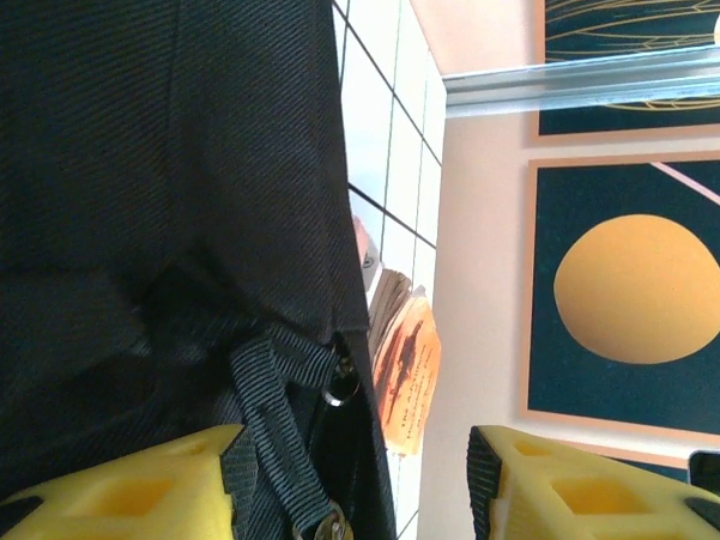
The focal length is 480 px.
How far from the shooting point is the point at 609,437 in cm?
55.7

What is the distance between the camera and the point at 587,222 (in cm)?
58.9

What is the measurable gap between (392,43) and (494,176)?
29.4 cm

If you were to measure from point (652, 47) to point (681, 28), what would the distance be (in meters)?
0.037

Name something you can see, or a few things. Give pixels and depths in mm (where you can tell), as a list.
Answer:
- woven strap [266,422]
- bag [151,164]
- orange booklet [406,368]: 379 mm

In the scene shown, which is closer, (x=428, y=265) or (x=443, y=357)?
(x=428, y=265)

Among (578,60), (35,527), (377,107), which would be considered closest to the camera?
(35,527)

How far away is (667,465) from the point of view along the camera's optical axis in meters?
0.535

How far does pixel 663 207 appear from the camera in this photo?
1.851 ft

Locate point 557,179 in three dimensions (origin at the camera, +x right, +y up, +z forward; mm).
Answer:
(251, 116, 606)

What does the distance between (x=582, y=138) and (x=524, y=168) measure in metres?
0.078

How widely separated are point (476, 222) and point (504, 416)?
25.1 cm

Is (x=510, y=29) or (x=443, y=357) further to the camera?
(x=443, y=357)

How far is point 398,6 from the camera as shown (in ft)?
1.295

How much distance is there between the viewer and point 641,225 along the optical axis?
1.871 ft

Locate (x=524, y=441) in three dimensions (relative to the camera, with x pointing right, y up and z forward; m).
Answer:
(0.029, -0.030, 0.083)

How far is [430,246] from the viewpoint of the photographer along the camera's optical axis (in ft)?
1.771

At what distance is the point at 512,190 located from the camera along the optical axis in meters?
0.622
